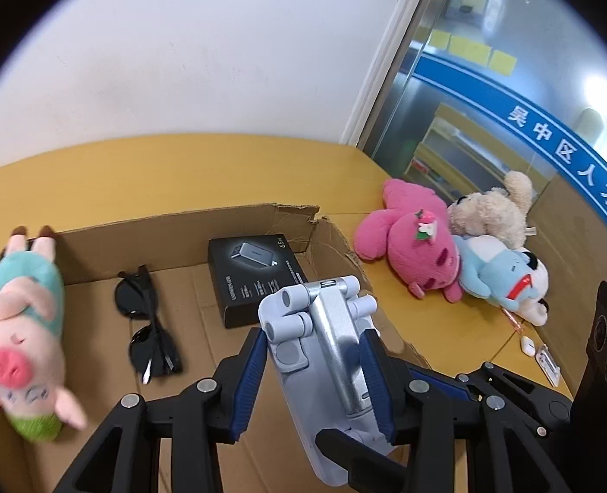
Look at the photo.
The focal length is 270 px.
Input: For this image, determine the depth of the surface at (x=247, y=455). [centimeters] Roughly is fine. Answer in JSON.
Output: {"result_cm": 18}
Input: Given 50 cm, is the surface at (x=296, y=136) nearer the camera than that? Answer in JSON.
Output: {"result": false}
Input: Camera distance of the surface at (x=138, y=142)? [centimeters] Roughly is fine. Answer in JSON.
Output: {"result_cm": 54}
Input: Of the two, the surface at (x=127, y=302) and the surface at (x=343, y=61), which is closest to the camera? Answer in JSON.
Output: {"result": "surface at (x=127, y=302)"}
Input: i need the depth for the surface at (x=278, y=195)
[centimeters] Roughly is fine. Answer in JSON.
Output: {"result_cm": 52}
